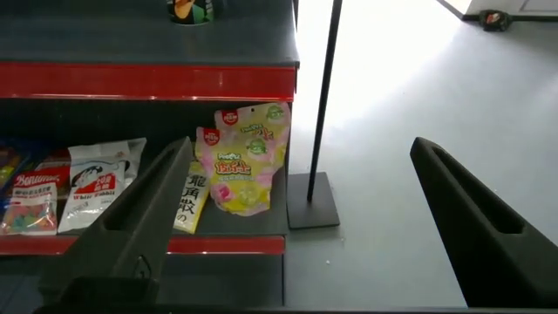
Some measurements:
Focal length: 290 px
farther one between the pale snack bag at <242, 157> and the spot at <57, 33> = The pale snack bag at <242, 157>.
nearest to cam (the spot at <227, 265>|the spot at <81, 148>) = The spot at <81, 148>.
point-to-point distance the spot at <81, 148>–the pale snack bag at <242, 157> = 0.45 m.
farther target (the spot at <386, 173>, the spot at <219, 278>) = The spot at <386, 173>.
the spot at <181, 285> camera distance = 0.97 m.
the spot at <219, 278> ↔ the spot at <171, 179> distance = 0.99 m.
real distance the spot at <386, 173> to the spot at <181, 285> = 1.08 m.
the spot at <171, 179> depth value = 0.10 m.
